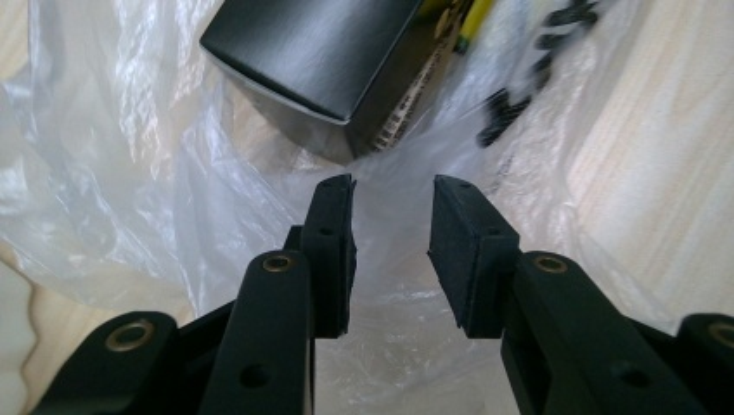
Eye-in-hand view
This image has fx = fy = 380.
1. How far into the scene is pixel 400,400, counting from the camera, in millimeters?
134
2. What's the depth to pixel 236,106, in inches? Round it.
6
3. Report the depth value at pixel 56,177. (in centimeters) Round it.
15
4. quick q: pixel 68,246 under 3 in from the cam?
No.
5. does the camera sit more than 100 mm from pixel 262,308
No.
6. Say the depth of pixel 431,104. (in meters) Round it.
0.14
